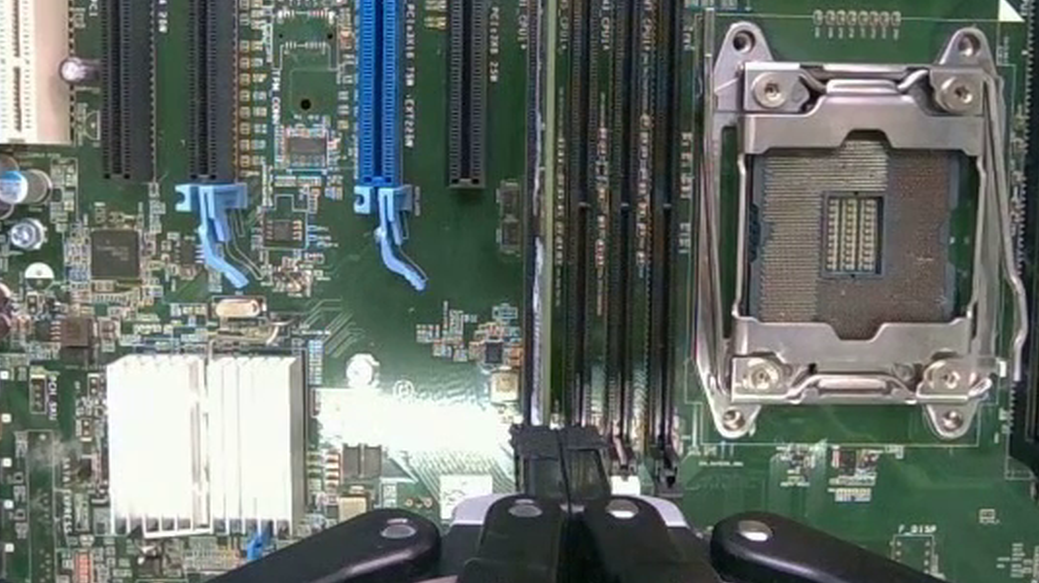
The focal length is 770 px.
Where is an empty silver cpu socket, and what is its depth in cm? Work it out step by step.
Location: (860, 234)
Endpoints: (859, 402), (862, 64)
Size in pixels = sqrt((862 - 859)^2 + (402 - 64)^2) = 338 px
Physical size: about 8.3 cm
Distance = focal length * physical size / size in pixels = 770 * 8.3 / 338 = 18.9 cm
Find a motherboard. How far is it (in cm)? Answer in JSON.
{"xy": [333, 319], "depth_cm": 19.0}
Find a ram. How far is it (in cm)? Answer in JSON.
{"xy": [537, 144], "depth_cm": 18.4}
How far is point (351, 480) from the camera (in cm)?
19.2
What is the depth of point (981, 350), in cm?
18.8
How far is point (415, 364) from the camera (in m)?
0.19
